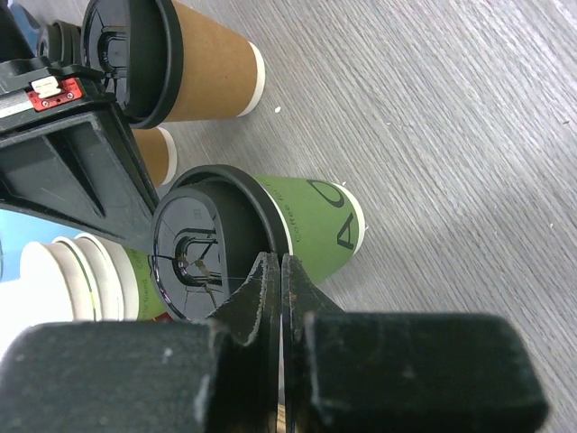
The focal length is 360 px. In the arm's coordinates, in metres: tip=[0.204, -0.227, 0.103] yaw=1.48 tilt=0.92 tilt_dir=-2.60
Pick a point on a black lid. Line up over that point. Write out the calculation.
Black lid: at (131, 36)
Going straight down, the gripper lands at: (318, 247)
Error right in the image: about -0.099 m
Error up in the image: about 0.105 m
Image right, in the arm's axes = (cos(yaw), sin(yaw)) = (cos(1.48), sin(1.48)) = (0.091, 0.996)
Image up, in the arm's axes = (-sin(yaw), cos(yaw)) = (-0.996, 0.091)
Move = error right * image right + error up * image up = -0.099 * (0.091, 0.996) + 0.105 * (-0.996, 0.091) = (-0.114, -0.089) m
Target = tip + move = (0.204, -0.227) + (-0.114, -0.089) = (0.090, -0.316) m
Length of the move = sqrt((-0.114)^2 + (-0.089)^2) = 0.145 m
Lined up already (within 0.02 m)? 0.145 >= 0.02, so no
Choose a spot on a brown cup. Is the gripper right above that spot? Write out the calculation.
Brown cup: at (155, 143)
Going straight down, the gripper lands at: (318, 247)
Error right in the image: about -0.224 m
Error up in the image: about 0.054 m
Image right, in the arm's axes = (cos(yaw), sin(yaw)) = (cos(1.48), sin(1.48)) = (0.091, 0.996)
Image up, in the arm's axes = (-sin(yaw), cos(yaw)) = (-0.996, 0.091)
Move = error right * image right + error up * image up = -0.224 * (0.091, 0.996) + 0.054 * (-0.996, 0.091) = (-0.074, -0.218) m
Target = tip + move = (0.204, -0.227) + (-0.074, -0.218) = (0.130, -0.445) m
Length of the move = sqrt((-0.074)^2 + (-0.218)^2) = 0.230 m
Lined up (within 0.02 m)? 0.230 >= 0.02, so no
